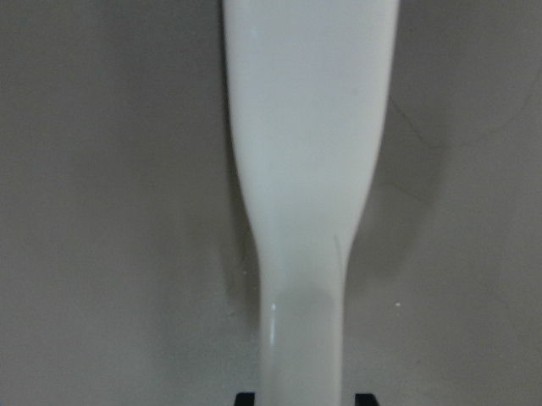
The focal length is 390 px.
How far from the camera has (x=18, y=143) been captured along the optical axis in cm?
14.9

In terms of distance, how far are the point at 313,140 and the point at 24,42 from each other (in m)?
0.106

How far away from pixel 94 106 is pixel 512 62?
0.153m

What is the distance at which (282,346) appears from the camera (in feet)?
0.495

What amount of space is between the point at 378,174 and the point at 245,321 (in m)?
0.090

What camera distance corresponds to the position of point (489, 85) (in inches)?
5.68

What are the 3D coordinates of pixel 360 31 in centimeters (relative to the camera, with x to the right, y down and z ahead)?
(2.9, -5.6, 12.8)

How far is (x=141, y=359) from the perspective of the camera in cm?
18.9

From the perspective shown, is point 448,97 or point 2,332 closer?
point 448,97

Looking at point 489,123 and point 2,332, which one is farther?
point 2,332

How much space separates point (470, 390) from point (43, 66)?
0.793 ft

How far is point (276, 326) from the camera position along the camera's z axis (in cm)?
15.2

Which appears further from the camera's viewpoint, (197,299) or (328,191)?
(197,299)

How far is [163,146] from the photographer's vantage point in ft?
0.494

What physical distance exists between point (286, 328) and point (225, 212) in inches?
2.05

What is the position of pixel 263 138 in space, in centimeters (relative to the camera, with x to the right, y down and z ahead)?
(-0.3, -2.2, 13.6)

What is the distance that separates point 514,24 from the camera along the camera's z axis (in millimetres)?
136

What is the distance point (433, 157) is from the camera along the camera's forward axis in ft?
0.506

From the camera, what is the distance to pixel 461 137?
15.1 cm

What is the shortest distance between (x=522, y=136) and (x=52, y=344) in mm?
224

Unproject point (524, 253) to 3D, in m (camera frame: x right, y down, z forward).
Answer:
(0.111, 0.023, 0.171)
